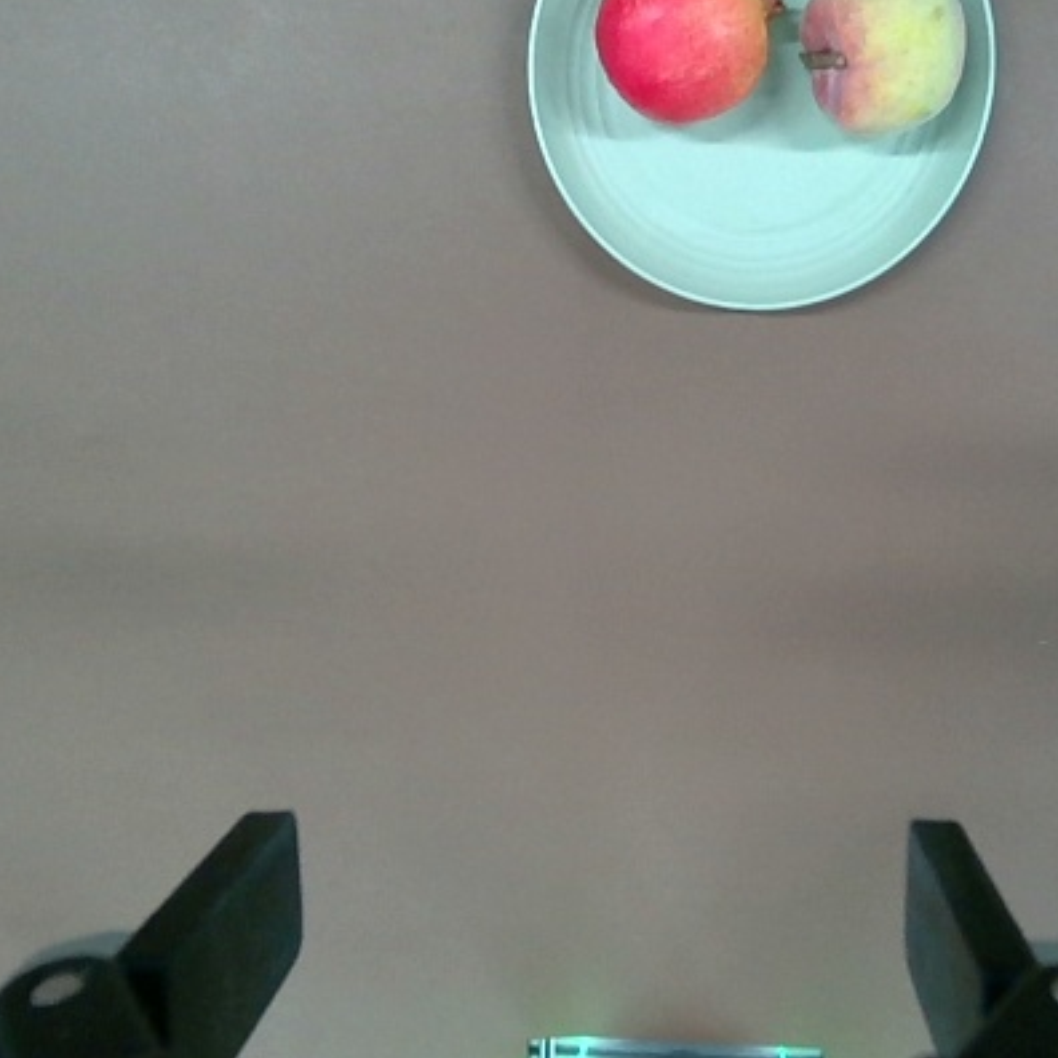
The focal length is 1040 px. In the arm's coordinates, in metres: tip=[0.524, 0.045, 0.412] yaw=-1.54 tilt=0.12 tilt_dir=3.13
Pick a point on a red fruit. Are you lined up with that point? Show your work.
Red fruit: pixel (682, 22)
Going straight down, the gripper lands at: (656, 398)
Offset right in the image ≈ 0.015 m
Offset up in the image ≈ 0.178 m
Image right, in the arm's axes = (cos(yaw), sin(yaw)) = (cos(-1.54), sin(-1.54)) = (0.031, -1.000)
Image up, in the arm's axes = (-sin(yaw), cos(yaw)) = (1.000, 0.031)
Move = offset right × image right + offset up × image up = 0.015 × (0.031, -1.000) + 0.178 × (1.000, 0.031) = (0.178, -0.009) m
Goal = tip + move = (0.524, 0.045) + (0.178, -0.009) = (0.702, 0.036) m
Distance to move = √(0.178² + (-0.009)²) = 0.178 m
Lined up (within 0.02 m)? 0.178 ≥ 0.02, so no
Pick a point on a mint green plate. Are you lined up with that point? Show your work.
Mint green plate: pixel (754, 209)
Going straight down, the gripper lands at: (656, 398)
Offset right in the image ≈ 0.052 m
Offset up in the image ≈ 0.098 m
Image right, in the arm's axes = (cos(yaw), sin(yaw)) = (cos(-1.54), sin(-1.54)) = (0.031, -1.000)
Image up, in the arm's axes = (-sin(yaw), cos(yaw)) = (1.000, 0.031)
Move = offset right × image right + offset up × image up = 0.052 × (0.031, -1.000) + 0.098 × (1.000, 0.031) = (0.100, -0.049) m
Goal = tip + move = (0.524, 0.045) + (0.100, -0.049) = (0.624, -0.004) m
Distance to move = √(0.100² + (-0.049)²) = 0.111 m
Lined up (within 0.02 m)? 0.111 ≥ 0.02, so no
